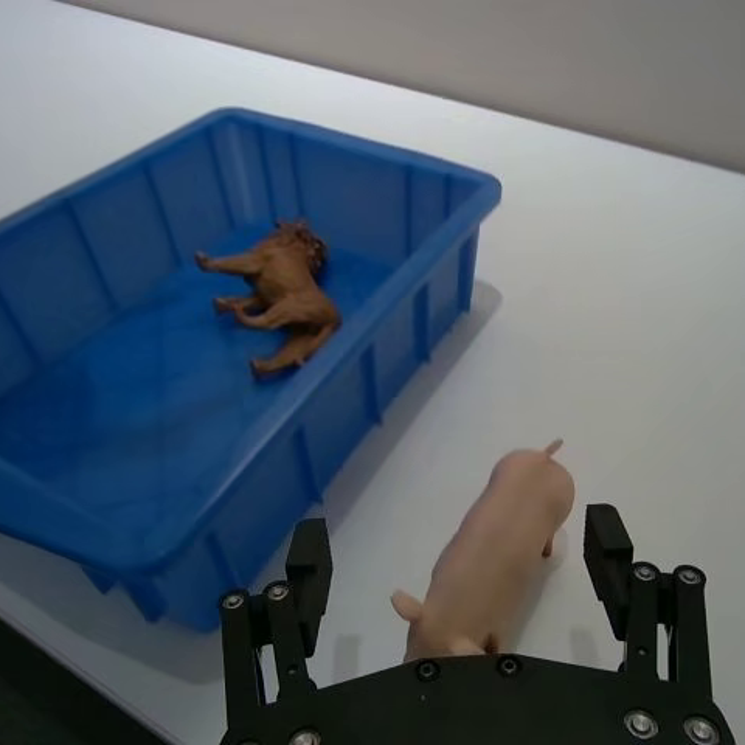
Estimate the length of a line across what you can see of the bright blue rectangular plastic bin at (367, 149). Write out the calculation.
Actual span ≈ 18.1 cm
Edge pixels: (43, 201), (356, 445)
Span in the image = sqrt((356 - 43)^2 + (445 - 201)^2) = 397 px
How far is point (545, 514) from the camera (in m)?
0.203
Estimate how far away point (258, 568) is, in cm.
22.6
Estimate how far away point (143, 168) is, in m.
0.310
